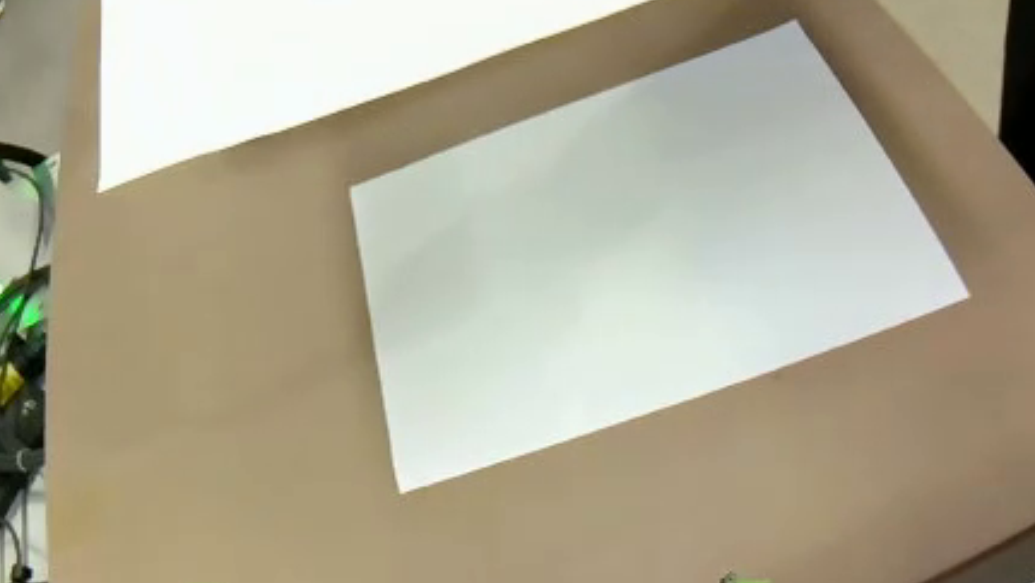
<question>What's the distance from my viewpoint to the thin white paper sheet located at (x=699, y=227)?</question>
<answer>approx. 44.3cm</answer>
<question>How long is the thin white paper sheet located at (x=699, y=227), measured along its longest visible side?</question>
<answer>approx. 29.6cm</answer>
